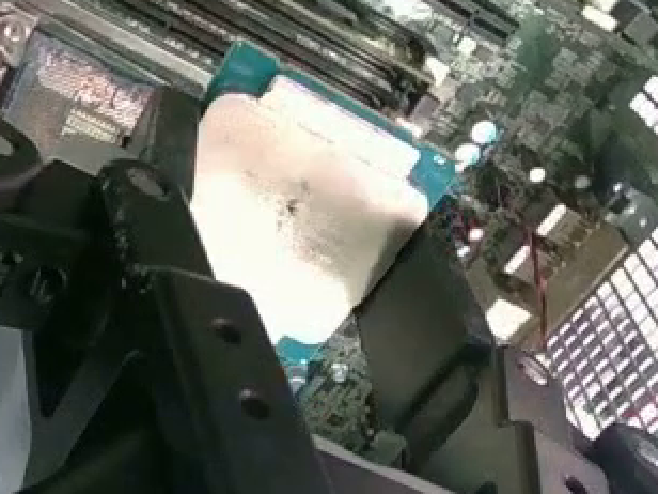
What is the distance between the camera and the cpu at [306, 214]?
14 centimeters
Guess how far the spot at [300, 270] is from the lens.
15 centimeters
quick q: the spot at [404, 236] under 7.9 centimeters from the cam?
No
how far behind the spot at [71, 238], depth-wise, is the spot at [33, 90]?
16 centimeters
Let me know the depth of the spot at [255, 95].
13 centimeters
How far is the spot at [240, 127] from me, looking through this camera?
14 centimeters
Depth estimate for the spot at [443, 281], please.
14 centimeters
